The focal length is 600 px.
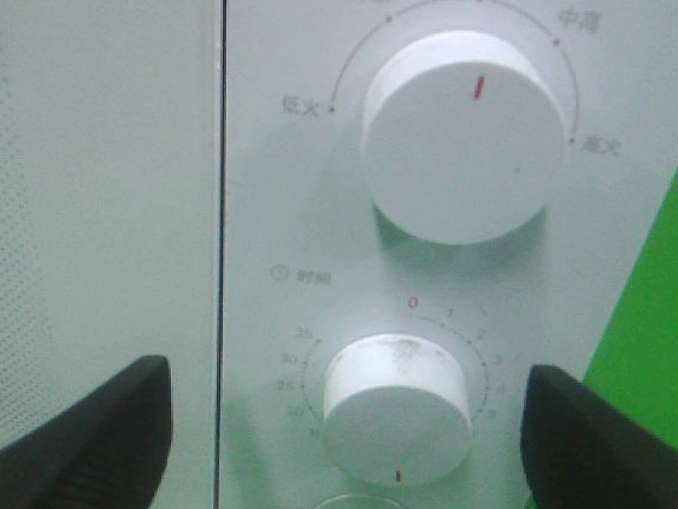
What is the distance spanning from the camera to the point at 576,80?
0.11m

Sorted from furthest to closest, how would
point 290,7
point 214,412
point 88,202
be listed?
point 214,412, point 88,202, point 290,7

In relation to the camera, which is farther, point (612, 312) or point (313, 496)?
point (313, 496)

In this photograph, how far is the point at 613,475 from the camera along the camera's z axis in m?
0.09

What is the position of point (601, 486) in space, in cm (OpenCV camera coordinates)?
(4.0, 3.5, 9.2)

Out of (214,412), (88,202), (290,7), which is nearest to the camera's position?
(290,7)

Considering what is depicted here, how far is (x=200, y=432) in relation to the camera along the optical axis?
0.17m

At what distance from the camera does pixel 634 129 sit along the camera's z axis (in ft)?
0.39

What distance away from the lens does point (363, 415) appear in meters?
0.14

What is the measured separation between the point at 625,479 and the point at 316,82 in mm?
84

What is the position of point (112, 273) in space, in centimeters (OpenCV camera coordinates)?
(-5.2, 0.4, 14.1)

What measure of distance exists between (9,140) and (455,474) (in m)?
0.14

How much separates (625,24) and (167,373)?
0.11 m

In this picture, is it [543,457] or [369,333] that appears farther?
[369,333]

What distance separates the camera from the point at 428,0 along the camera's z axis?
107mm

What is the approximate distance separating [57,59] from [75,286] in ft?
0.17

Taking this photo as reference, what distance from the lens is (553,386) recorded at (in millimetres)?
108

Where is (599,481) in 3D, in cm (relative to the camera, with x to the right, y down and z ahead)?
(4.0, 3.5, 9.3)

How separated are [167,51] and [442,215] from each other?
0.06 m

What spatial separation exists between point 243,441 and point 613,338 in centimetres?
9.9

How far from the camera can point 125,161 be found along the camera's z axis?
12.7cm

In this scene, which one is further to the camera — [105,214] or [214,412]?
[214,412]

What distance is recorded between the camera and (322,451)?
167 millimetres
